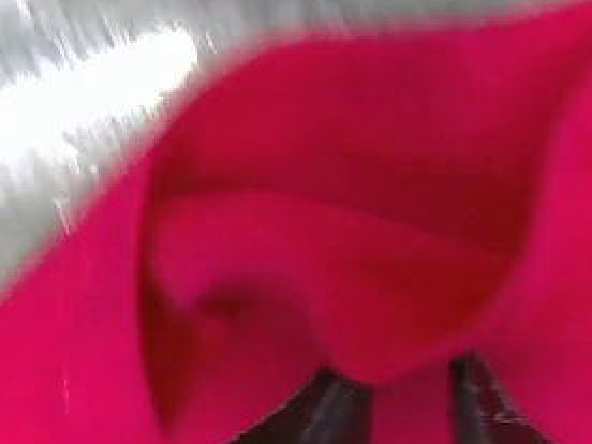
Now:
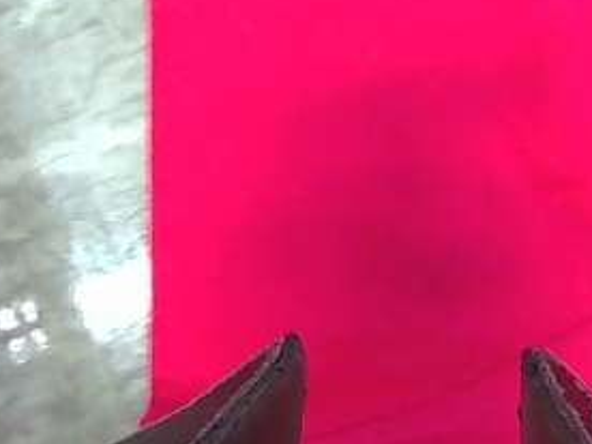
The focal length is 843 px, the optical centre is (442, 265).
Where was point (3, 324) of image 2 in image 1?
out of view
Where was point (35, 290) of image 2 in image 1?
out of view
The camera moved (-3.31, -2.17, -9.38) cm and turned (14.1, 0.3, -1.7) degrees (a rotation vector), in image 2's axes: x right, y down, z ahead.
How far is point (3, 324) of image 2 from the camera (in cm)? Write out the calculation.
In image 1: out of view, so can't triangulate
Depth by eye: about 21.8 cm
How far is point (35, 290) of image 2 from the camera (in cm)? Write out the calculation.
In image 1: out of view, so can't triangulate
Depth by eye: about 21.9 cm
